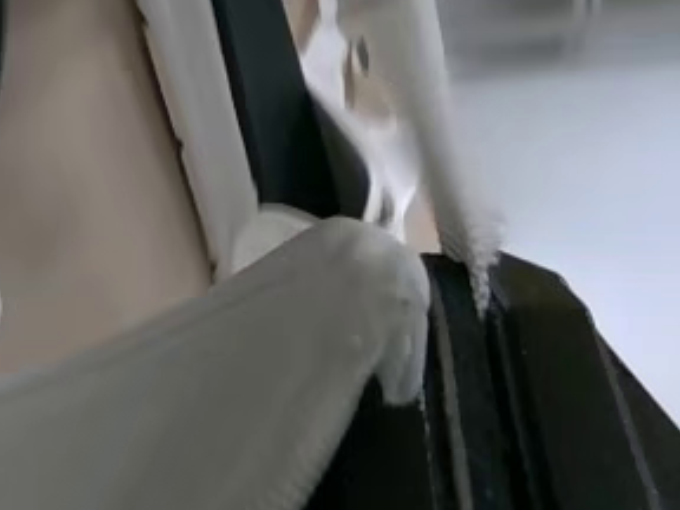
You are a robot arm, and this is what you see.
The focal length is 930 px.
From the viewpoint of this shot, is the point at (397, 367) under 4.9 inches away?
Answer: Yes
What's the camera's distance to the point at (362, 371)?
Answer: 2.6 inches
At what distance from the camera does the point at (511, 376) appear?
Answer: 2.7 inches
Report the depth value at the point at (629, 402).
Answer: 2.7 inches
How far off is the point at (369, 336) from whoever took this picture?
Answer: 2.6 inches
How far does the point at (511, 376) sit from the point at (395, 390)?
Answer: 0.4 inches
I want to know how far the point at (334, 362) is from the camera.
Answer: 2.6 inches
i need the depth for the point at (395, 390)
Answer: 2.6 inches
